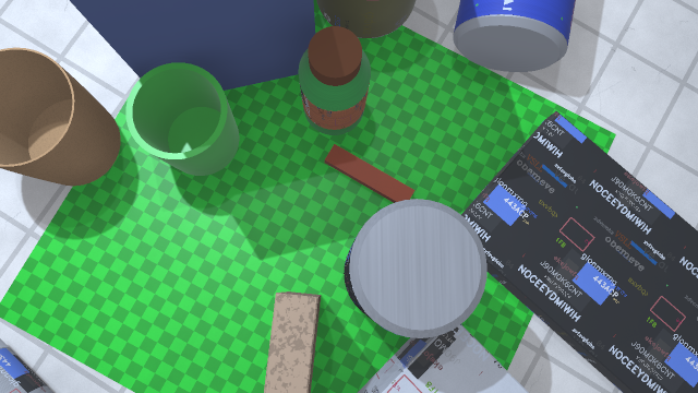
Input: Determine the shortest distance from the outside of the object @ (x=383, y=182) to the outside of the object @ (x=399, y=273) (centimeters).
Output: approximately 1.2 centimetres
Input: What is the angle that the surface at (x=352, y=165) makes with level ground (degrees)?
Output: approximately 0°
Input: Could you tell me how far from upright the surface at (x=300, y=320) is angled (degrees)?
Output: approximately 90°
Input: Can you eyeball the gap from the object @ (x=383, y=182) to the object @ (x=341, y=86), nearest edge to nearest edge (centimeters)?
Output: approximately 0.8 centimetres
